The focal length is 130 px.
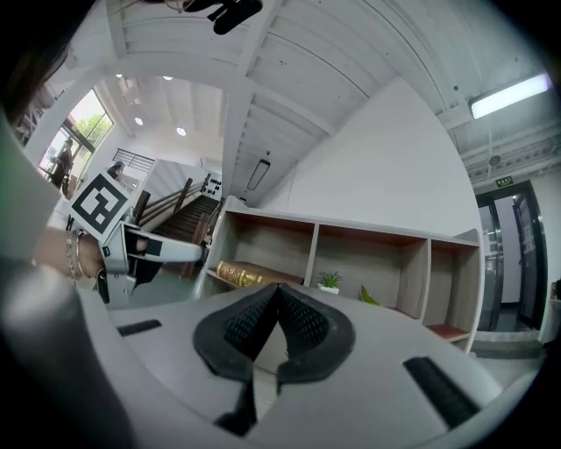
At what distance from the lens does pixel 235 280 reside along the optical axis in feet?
1.021

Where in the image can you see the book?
[246, 274]

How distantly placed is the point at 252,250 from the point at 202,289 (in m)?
0.222

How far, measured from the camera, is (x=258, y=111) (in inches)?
57.82

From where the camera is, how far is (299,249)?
0.450 metres

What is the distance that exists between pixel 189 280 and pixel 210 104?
4065 mm

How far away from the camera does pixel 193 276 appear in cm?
209.9

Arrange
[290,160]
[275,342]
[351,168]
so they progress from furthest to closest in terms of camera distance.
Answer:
[290,160], [351,168], [275,342]

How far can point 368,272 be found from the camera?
36.0 centimetres

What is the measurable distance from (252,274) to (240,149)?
2.501 meters

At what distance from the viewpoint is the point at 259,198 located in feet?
13.239

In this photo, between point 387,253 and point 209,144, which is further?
point 209,144

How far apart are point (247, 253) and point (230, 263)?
0.154m

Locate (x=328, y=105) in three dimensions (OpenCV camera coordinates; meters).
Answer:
(0.548, -1.331, 1.200)

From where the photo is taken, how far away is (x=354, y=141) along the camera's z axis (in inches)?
40.82

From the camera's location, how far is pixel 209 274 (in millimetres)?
382

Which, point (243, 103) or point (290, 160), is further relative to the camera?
point (290, 160)

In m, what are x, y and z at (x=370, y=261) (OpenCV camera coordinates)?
(0.288, 0.134, 0.368)
